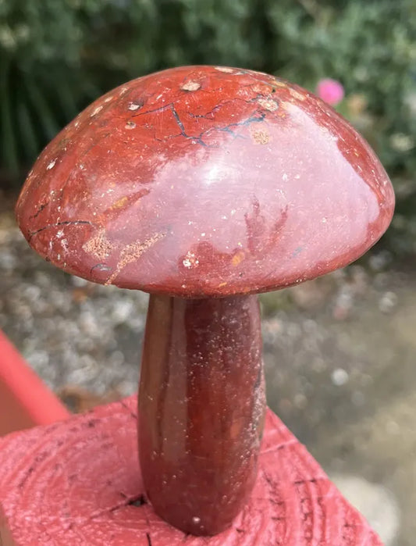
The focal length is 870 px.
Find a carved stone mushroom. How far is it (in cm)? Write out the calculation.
Pixel: (204, 251)
Edges: (191, 532), (213, 66)
Size in pixels = sqrt((213 - 191)^2 + (532 - 66)^2) = 467 px
Physical size ≈ 10.4 cm
Depth = focal length * physical size / size in pixels = 870 * 10.4 / 467 = 19.4 cm
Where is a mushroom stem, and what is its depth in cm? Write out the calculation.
Pixel: (200, 408)
Edges: (197, 534), (204, 300)
Size in pixels = sqrt((204 - 197)^2 + (534 - 300)^2) = 234 px
Physical size ≈ 6.0 cm
Depth = focal length * physical size / size in pixels = 870 * 6.0 / 234 = 22.3 cm
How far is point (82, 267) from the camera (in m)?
0.189
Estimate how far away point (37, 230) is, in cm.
19.7
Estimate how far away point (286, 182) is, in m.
0.190
